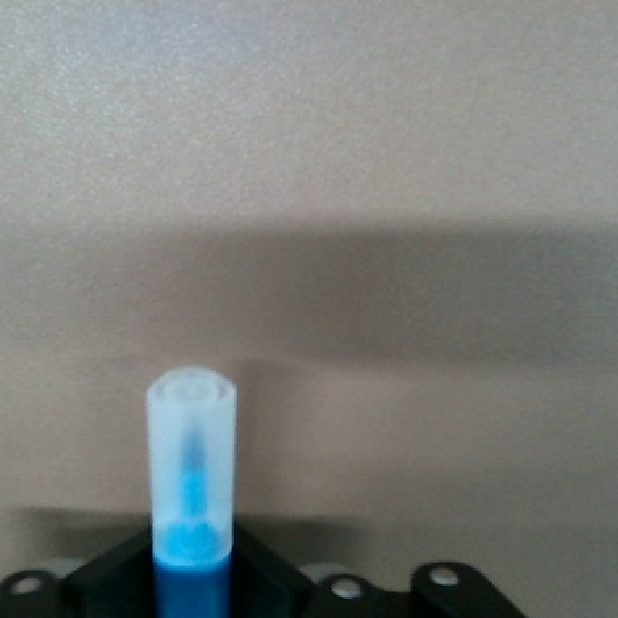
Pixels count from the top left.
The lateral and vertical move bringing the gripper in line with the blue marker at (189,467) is 0 centimetres to the left and 3 centimetres up.
